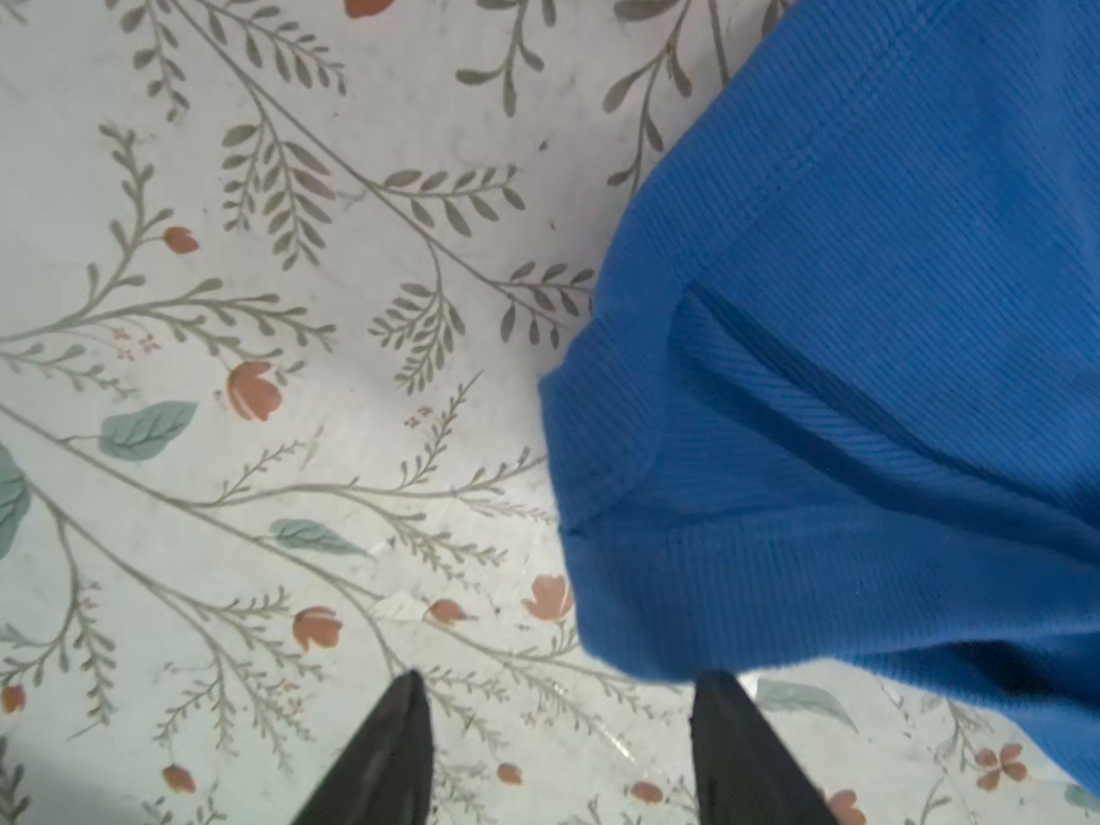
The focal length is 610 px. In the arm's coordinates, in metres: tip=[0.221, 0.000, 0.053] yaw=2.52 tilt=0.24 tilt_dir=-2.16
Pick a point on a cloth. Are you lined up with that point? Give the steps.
Cloth: pixel (1016, 401)
Spot straight below the gripper: (569, 541)
Offset right in the image ≈ 0.098 m
Offset up in the image ≈ 0.033 m
Image right, in the arm's axes = (cos(yaw), sin(yaw)) = (cos(2.52), sin(2.52)) = (-0.813, 0.582)
Image up, in the arm's axes = (-sin(yaw), cos(yaw)) = (-0.582, -0.813)
Move = offset right × image right + offset up × image up = 0.098 × (-0.813, 0.582) + 0.033 × (-0.582, -0.813) = (-0.099, 0.030) m
New position = tip + move = (0.221, 0.000) + (-0.099, 0.030) = (0.122, 0.030) m
Length of the move = √((-0.099)² + 0.030²) = 0.103 m
Lined up (within 0.02 m)? 0.103 ≥ 0.02, so no
